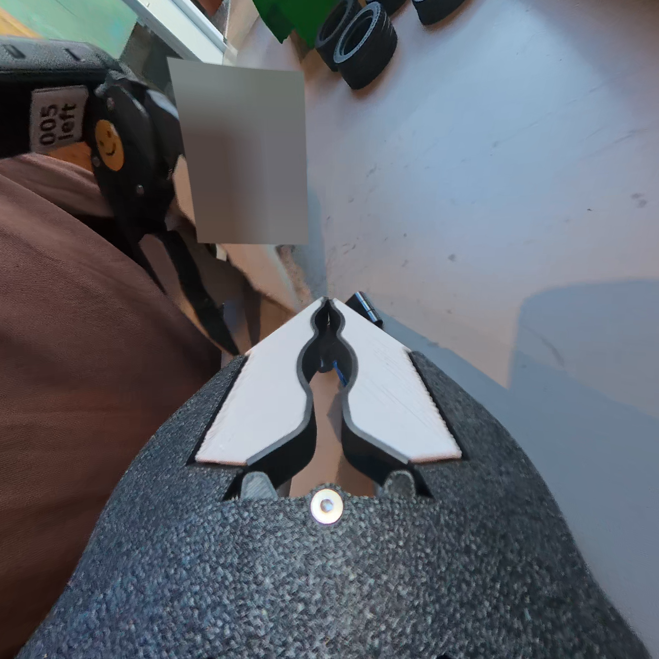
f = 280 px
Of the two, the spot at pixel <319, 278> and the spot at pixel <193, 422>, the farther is the spot at pixel <319, 278>.
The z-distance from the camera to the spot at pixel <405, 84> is 18 cm.
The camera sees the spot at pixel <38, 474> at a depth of 18 cm.
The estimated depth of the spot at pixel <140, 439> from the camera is 22 cm.
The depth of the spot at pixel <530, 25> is 13 cm.
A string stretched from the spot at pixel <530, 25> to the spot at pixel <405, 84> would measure 7 cm.
